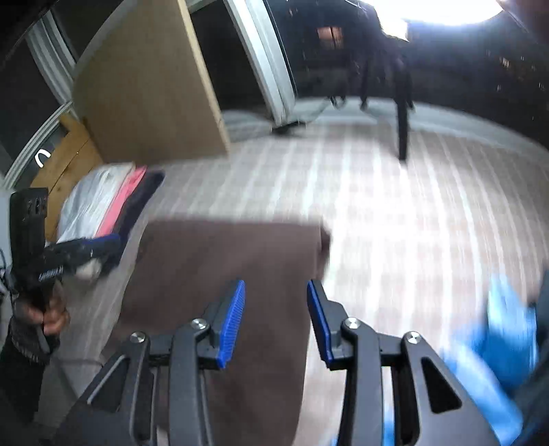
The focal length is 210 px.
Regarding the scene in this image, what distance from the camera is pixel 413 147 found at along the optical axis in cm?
15.6

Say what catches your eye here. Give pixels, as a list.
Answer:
- blue garment [498, 340]

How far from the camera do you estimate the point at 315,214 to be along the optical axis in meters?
0.156

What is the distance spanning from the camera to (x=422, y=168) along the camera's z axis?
0.480 ft

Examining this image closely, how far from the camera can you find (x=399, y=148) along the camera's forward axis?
0.497ft

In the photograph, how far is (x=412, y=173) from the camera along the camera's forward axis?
14.8 centimetres

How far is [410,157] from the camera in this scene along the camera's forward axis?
0.154m

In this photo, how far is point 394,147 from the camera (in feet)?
0.533

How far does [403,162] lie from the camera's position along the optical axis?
0.154 m
